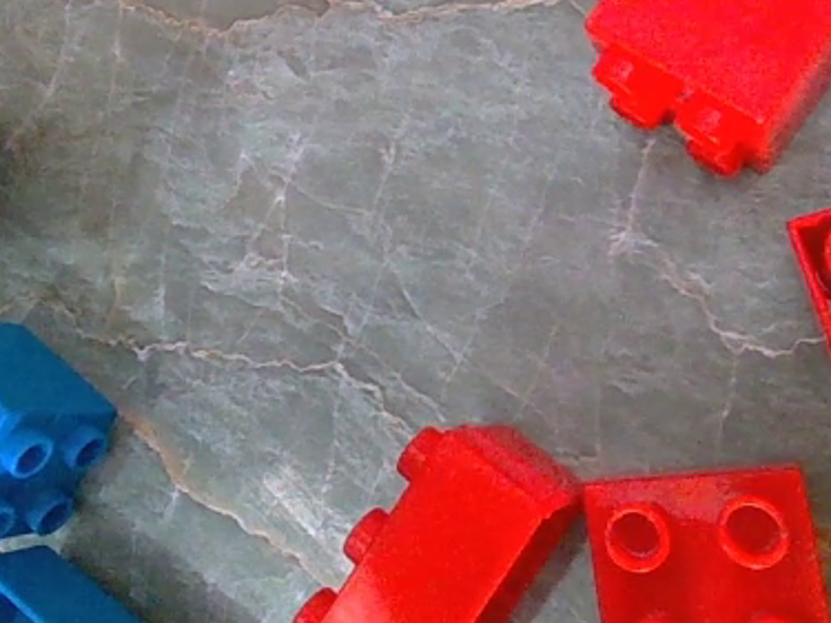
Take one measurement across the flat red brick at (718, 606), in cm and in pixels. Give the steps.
Real size ≈ 3.1 cm
Opposite edges: (601, 622), (825, 592)
Size in pixels = √((825 - 601)² + (622 - 592)²) = 226 px
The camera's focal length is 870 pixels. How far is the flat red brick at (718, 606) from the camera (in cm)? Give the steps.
Depth = focal length · real size / size in pixels = 870 · 3.1 / 226 = 11.9 cm
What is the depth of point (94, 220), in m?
0.208
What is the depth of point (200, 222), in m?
0.196
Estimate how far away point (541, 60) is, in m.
0.171
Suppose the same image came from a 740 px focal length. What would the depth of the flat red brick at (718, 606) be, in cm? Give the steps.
Depth = focal length · real size / size in pixels = 740 · 3.1 / 226 = 10.2 cm
